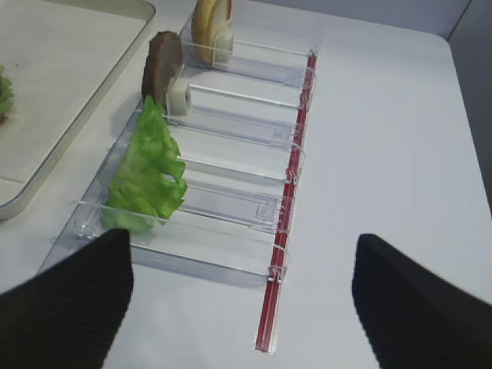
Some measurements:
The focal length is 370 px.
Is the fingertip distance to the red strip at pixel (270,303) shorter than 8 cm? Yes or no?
no

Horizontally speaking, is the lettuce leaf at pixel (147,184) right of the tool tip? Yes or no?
no

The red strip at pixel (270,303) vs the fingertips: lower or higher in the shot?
lower

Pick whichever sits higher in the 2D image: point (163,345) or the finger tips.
the finger tips

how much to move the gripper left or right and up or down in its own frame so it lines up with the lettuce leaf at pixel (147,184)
0.079 m to the left, 0.052 m down

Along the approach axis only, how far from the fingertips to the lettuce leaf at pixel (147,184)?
0.173 m

